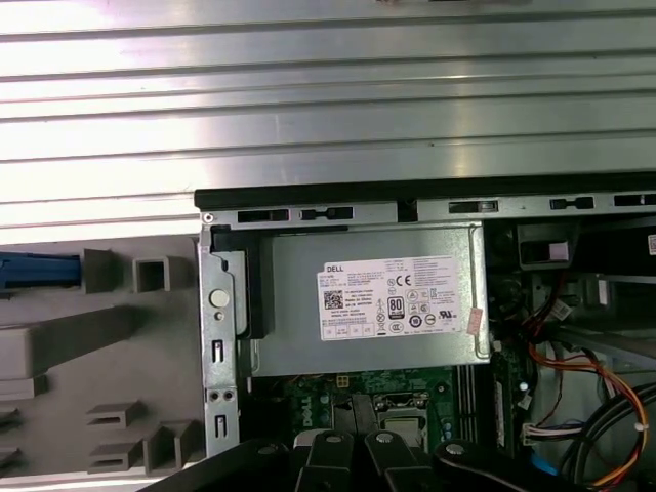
spatial distance the surface at (x=285, y=272) to the surface at (x=6, y=312) - 311 millimetres
viewer distance to the surface at (x=285, y=272) - 220 millimetres
range to the surface at (x=69, y=178) - 378 millimetres
sensor-to-surface at (x=624, y=323) distance - 364 millimetres
spatial distance the surface at (x=330, y=359) to the surface at (x=49, y=338) - 178 millimetres
